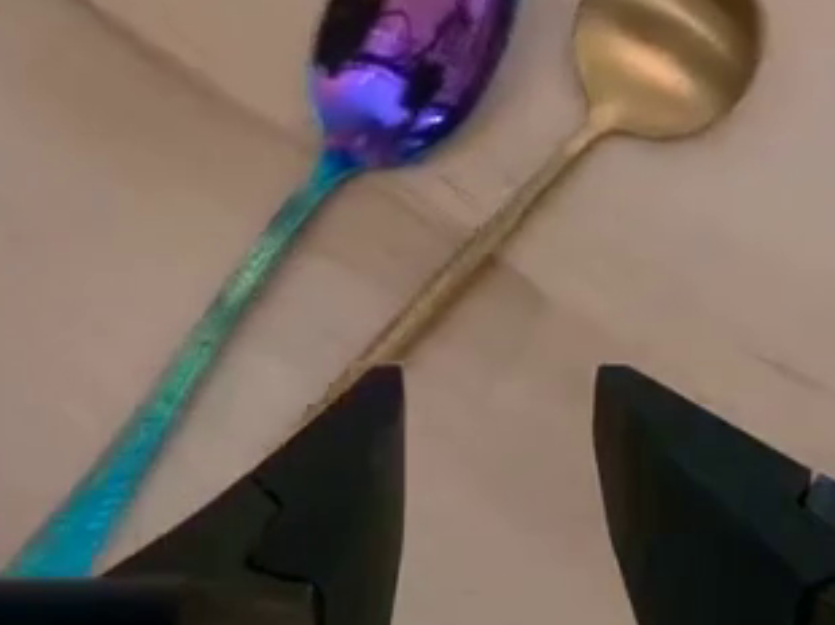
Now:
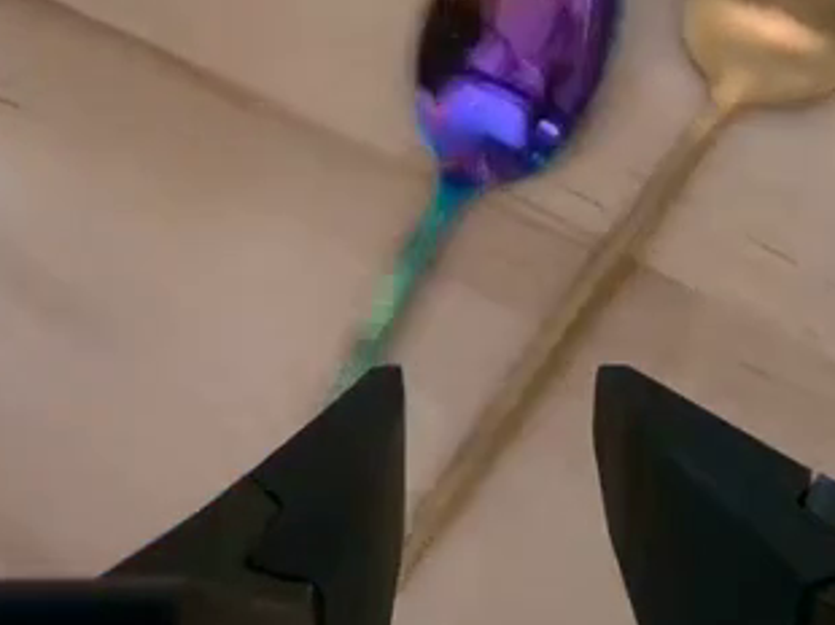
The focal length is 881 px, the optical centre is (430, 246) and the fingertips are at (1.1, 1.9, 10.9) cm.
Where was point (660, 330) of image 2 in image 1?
[510, 324]
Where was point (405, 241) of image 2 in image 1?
[280, 209]
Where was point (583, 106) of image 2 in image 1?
[467, 104]
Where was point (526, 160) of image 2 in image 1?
[407, 146]
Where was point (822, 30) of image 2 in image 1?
[694, 76]
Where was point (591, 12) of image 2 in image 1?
[485, 16]
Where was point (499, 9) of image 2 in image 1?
out of view
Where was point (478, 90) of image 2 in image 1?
[371, 72]
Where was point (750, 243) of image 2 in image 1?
[601, 256]
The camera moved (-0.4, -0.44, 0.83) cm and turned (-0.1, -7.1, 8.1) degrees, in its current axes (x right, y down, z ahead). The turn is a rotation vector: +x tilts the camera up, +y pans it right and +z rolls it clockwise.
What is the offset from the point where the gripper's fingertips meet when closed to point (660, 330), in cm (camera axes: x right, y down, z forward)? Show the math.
Same point in image 1: (510, 324)
Lens distortion: small
With the camera's turn undone = (510, 324) rotated by (0.1, 7.1, -8.1) degrees = (632, 304)
Shift in x = 632 - 660 = -28 px
Pixels from centre = 632 - 430 = 202 px
Depth = (focal length * move right - pixels from centre * move ahead) / shift = (881 * (-0.4) - 202 * 0.83) / (-28) = (-352.4 - 167.66) / (-28) = -520.06 / (-28) = 18.6 cm
Right of the camera = (x - centre x) * depth / focal length = (660 - 430) * 18.6 / 881 = 4.9 cm
Down from the camera = (y - centre y) * depth / focal length = (330 - 246) * 18.6 / 881 = 1.8 cm
Offset = (right, down, depth) - fingertips = (4.9, 1.8, 18.6) - (1.1, 1.9, 10.9) = (3.8, -0.1, 7.7) cm
Would the fingertips close on that exact spot? no
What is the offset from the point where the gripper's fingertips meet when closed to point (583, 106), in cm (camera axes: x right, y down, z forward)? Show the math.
Same point in image 1: (467, 104)
Lens distortion: small
With the camera's turn undone = (467, 104) rotated by (0.1, 7.1, -8.1) degrees = (556, 89)
Shift in x = 556 - 583 = -27 px
Pixels from centre = 556 - 430 = 126 px
Depth = (focal length * move right - pixels from centre * move ahead) / shift = (881 * (-0.4) - 126 * 0.83) / (-27) = (-352.4 - 104.58) / (-27) = -456.98 / (-27) = 16.9 cm
Right of the camera = (x - centre x) * depth / focal length = (583 - 430) * 16.9 / 881 = 2.9 cm
Down from the camera = (y - centre y) * depth / focal length = (106 - 246) * 16.9 / 881 = -2.7 cm
Offset = (right, down, depth) - fingertips = (2.9, -2.7, 16.9) - (1.1, 1.9, 10.9) = (1.8, -4.6, 6.0) cm
Would the fingertips close on that exact spot? no
